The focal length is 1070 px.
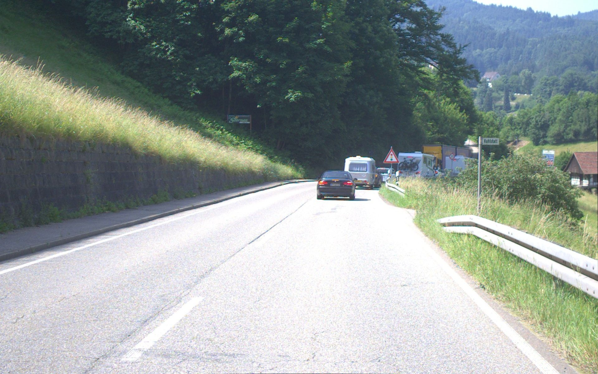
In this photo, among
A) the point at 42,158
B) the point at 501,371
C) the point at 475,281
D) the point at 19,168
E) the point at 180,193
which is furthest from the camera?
the point at 180,193

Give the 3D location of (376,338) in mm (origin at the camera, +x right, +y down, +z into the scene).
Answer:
(723, 1401, 9690)

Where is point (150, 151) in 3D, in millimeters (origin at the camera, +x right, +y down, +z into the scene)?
(-5076, -1103, 36954)

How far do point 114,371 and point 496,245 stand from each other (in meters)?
8.31

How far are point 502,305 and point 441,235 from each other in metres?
10.2

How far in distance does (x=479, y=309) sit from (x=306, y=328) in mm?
2401

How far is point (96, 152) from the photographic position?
29.8 meters

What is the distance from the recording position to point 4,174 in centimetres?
2194

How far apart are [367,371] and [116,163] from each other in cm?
2469

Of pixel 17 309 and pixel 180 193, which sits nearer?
pixel 17 309

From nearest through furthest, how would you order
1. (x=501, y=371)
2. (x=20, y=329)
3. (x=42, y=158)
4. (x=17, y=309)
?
1. (x=501, y=371)
2. (x=20, y=329)
3. (x=17, y=309)
4. (x=42, y=158)

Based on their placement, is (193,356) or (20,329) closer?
(193,356)

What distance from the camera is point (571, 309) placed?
9803mm

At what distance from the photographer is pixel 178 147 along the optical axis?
42902 millimetres

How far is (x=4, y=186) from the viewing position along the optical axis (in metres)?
21.6

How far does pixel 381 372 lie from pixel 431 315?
3.16 m

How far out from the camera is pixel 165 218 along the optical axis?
3034cm

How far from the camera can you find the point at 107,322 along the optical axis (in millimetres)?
10476

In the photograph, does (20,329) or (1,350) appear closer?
(1,350)

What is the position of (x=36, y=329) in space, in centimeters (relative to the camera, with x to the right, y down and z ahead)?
(-247, 137, 1012)

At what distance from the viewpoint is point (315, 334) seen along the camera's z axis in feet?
32.2

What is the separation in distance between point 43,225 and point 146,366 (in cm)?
1624

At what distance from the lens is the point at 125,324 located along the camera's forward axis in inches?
410
